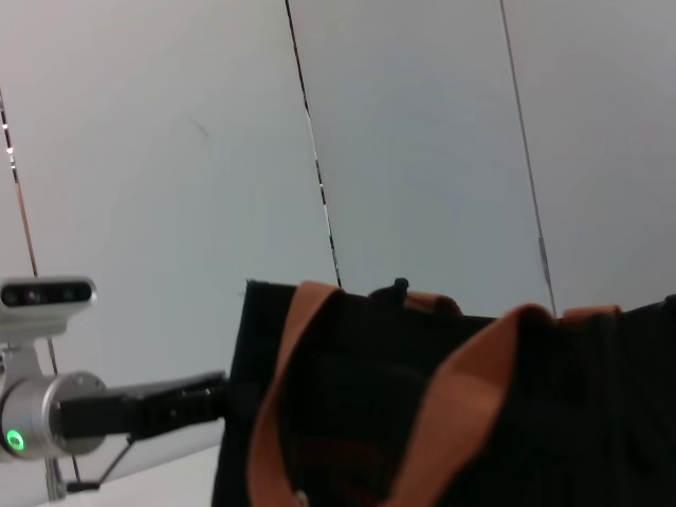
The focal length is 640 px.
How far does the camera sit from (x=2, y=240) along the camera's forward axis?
787 mm

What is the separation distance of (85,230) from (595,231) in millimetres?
610

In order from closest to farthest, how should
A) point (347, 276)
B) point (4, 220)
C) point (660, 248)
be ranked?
point (660, 248) < point (4, 220) < point (347, 276)

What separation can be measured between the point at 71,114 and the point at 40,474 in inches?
17.90

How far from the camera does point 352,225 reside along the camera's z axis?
90.6cm

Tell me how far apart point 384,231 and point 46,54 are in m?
0.484

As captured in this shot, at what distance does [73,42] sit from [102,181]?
0.181m

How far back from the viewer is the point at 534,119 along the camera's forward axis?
2.041ft

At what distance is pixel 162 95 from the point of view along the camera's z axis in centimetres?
88.2

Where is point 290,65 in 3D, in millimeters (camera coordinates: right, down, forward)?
(-71, -282, 964)

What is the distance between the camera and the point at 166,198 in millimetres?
877

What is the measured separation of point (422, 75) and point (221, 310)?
0.420 meters

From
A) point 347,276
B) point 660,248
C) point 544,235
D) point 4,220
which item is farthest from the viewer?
point 347,276

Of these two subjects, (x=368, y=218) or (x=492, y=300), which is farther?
(x=368, y=218)

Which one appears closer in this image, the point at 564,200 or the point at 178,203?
the point at 564,200

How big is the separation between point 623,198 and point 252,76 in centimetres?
57.3

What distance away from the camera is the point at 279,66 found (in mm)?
958

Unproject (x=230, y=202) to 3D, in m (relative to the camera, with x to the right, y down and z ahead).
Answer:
(-0.154, -0.072, 0.914)

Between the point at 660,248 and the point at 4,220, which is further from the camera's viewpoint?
the point at 4,220

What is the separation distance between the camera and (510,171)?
2.146 feet

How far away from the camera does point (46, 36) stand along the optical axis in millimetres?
823

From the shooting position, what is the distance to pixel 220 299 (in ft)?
2.963

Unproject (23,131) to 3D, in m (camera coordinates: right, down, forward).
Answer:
(-0.389, -0.151, 0.806)
